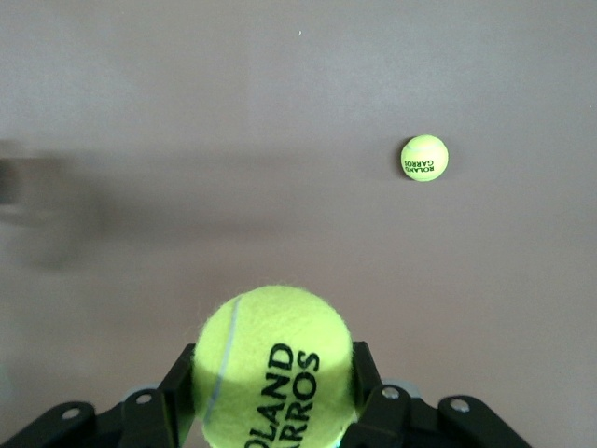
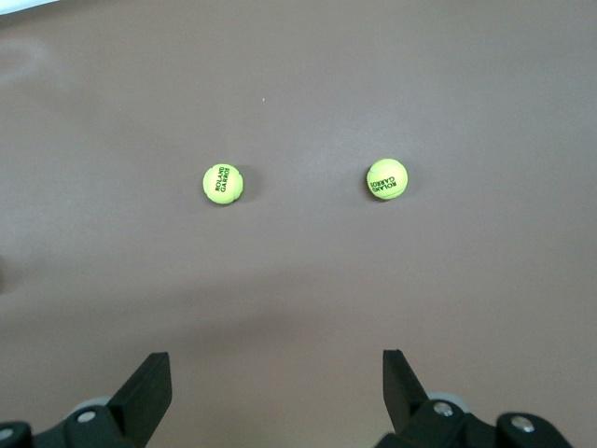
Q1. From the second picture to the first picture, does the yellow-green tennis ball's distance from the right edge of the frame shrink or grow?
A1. shrink

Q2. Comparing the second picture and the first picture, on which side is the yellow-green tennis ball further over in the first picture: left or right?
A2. right

